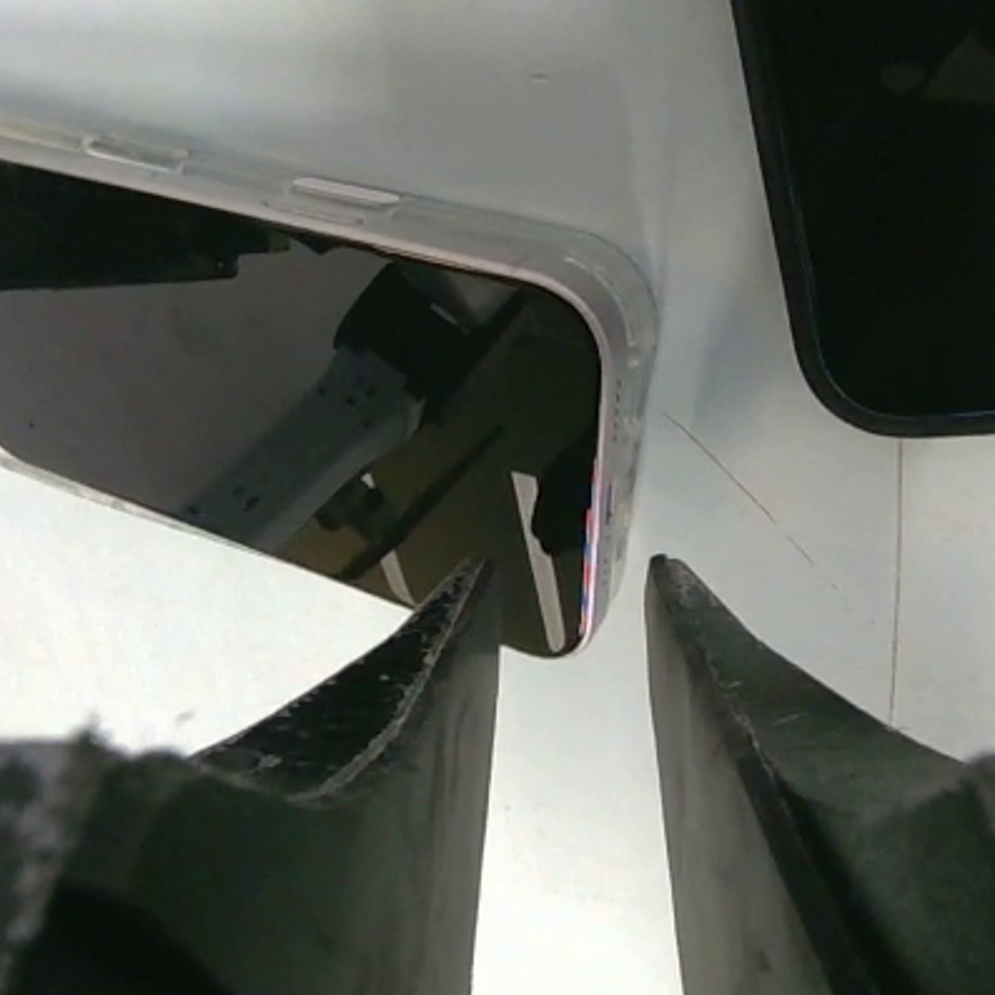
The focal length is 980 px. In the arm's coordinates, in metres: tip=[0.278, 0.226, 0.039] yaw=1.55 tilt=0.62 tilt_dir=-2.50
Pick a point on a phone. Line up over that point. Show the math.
Phone: at (372, 387)
Spot straight below the gripper: (593, 519)
Gap right in the picture: about -0.040 m
Gap up in the picture: about 0.018 m
Picture right, in the arm's axes = (cos(yaw), sin(yaw)) = (cos(1.55), sin(1.55)) = (0.021, 1.000)
Picture up, in the arm's axes = (-sin(yaw), cos(yaw)) = (-1.000, 0.021)
Move = gap right * picture right + gap up * picture up = -0.040 * (0.021, 1.000) + 0.018 * (-1.000, 0.021) = (-0.019, -0.040) m
Goal = tip + move = (0.278, 0.226) + (-0.019, -0.040) = (0.259, 0.186) m
Length of the move = sqrt((-0.019)^2 + (-0.040)^2) = 0.044 m
Already lined up (within 0.02 m)? 0.044 >= 0.02, so no
